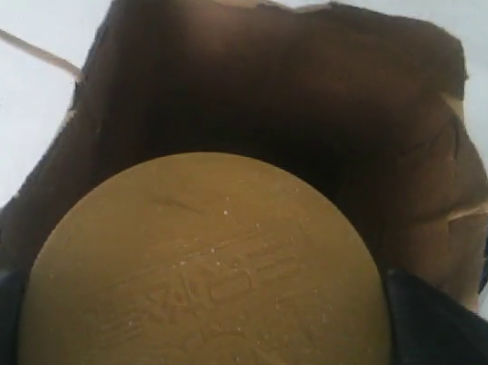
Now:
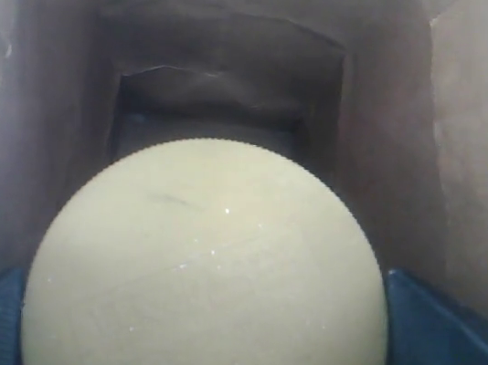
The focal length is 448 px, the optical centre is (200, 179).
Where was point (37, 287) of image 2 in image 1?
moved
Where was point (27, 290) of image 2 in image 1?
on the gripper
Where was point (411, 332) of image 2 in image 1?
on the gripper
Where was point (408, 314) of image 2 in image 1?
on the gripper
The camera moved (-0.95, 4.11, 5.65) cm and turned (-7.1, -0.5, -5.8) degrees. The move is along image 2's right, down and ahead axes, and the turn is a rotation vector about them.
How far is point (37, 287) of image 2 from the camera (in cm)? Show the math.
In image 1: it moved, so can't triangulate
Estimated depth ≈ 10.2 cm
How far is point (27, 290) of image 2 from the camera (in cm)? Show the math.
In image 1: it moves with the camera, so can't triangulate
Estimated depth ≈ 10.5 cm
